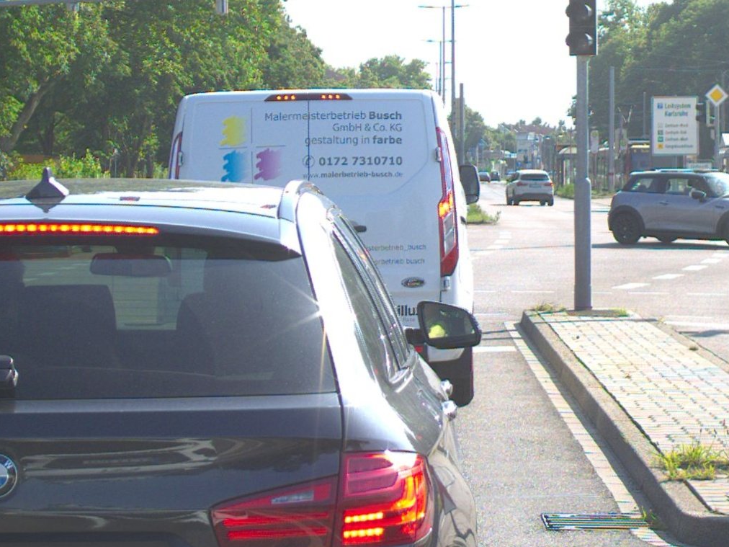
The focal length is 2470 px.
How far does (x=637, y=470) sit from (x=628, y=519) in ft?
5.65

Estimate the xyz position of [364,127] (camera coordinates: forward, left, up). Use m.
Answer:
(14.73, 0.00, 0.87)

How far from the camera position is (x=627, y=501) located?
1106cm

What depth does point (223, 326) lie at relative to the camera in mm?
4725

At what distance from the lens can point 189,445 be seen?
14.9 feet

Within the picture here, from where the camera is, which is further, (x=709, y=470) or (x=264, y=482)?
(x=709, y=470)

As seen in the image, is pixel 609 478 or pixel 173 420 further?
pixel 609 478

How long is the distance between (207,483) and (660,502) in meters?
6.78

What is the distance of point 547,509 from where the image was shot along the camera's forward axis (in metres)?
10.9

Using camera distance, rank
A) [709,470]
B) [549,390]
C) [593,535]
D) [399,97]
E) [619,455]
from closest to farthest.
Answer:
[593,535] → [709,470] → [619,455] → [399,97] → [549,390]

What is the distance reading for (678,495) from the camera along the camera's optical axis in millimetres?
10355

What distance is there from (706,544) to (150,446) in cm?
552

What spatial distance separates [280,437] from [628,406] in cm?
979

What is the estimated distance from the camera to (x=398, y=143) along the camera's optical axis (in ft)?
48.4

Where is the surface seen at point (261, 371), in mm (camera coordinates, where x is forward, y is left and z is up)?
(4647, 192, -183)

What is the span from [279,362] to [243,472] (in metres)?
0.24

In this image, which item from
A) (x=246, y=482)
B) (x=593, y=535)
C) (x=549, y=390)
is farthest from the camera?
(x=549, y=390)

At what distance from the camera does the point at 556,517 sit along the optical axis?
33.3 feet

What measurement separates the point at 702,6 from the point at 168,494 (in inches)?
230

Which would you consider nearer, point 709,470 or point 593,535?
point 593,535

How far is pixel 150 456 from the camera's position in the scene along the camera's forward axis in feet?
15.0

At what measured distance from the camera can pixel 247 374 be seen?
4634 mm

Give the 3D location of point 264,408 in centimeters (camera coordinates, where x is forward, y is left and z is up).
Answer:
(459, 19, -25)
